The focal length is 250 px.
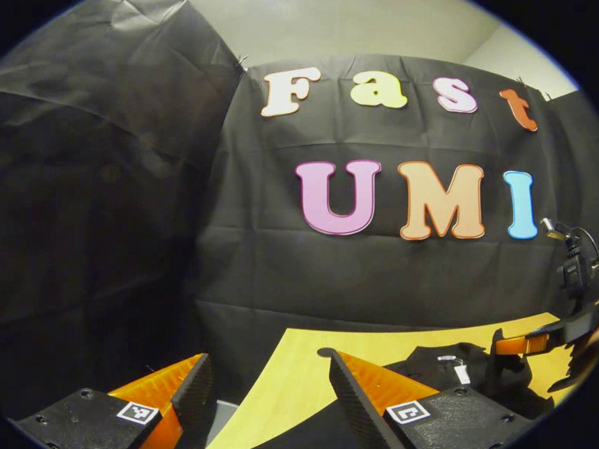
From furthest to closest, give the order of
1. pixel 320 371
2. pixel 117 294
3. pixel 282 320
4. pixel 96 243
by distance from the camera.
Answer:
pixel 282 320, pixel 320 371, pixel 117 294, pixel 96 243

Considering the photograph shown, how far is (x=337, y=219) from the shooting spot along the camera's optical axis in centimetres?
84.0

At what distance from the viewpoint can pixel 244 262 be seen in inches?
34.73

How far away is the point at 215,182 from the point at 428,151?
0.85m

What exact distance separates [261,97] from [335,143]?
454 millimetres

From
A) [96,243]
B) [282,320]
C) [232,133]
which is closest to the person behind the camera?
[96,243]

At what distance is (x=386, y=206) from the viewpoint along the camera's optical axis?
31.16 inches

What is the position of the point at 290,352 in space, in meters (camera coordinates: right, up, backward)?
(-0.014, -0.356, -0.507)

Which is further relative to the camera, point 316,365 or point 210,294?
point 210,294

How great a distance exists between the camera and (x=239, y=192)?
0.93 m

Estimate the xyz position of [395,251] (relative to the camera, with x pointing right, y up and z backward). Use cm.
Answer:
(33.6, -10.2, -77.6)

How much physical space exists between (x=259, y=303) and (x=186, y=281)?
312mm

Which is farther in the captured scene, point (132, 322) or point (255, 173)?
point (255, 173)

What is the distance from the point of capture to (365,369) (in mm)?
111

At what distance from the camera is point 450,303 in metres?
0.70

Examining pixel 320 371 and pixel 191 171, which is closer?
pixel 320 371

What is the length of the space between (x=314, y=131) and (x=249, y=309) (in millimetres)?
829

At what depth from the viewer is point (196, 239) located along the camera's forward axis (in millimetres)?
899

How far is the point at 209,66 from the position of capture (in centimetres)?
68.0

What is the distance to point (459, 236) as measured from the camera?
0.71m

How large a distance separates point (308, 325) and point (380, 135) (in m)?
0.84

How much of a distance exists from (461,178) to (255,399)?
938mm

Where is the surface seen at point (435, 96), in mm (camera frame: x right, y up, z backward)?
(573, 607, -726)
